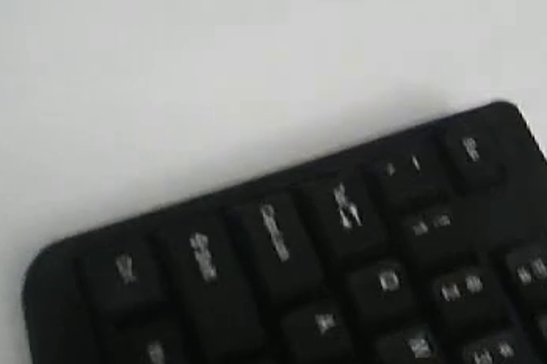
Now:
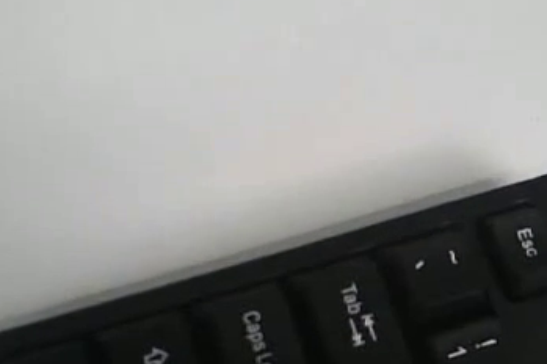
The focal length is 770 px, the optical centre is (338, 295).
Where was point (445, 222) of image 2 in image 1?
[410, 139]
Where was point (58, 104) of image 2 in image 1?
[111, 73]
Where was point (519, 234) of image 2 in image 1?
[466, 144]
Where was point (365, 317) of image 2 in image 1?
[351, 207]
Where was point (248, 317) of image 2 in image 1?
[264, 209]
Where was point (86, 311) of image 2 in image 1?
[147, 215]
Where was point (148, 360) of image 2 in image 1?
[193, 242]
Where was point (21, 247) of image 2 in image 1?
[91, 179]
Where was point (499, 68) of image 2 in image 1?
[451, 28]
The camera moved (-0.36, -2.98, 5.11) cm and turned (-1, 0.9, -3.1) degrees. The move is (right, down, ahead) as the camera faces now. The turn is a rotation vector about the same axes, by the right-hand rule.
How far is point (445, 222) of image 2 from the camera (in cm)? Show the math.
Match in image 1: (410, 139)
Lens distortion: small
Corrected for the turn = (410, 139) rotated by (1, -0.9, 3.1) degrees = (407, 129)
Shift in y = 129 - 222 = -93 px
Pixels from centre = 129 - 295 = -166 px
Depth = (focal length · move down - pixels from centre · move ahead) / shift = (770 · (-2.98) - (-166) · 5.11) / (-93) = (-2294.6 - (-848.26)) / (-93) = -1446.34 / (-93) = 15.6 cm
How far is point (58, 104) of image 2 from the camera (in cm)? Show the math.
Match in image 1: (111, 73)
Lens distortion: small
Corrected for the turn = (111, 73) rotated by (1, -0.9, 3.1) degrees = (109, 45)
Shift in y = 45 - 104 = -59 px
Pixels from centre = 45 - 295 = -250 px
Depth = (focal length · move down - pixels from centre · move ahead) / shift = (770 · (-2.98) - (-250) · 5.11) / (-59) = (-2294.6 - (-1277.5)) / (-59) = -1017.1 / (-59) = 17.2 cm
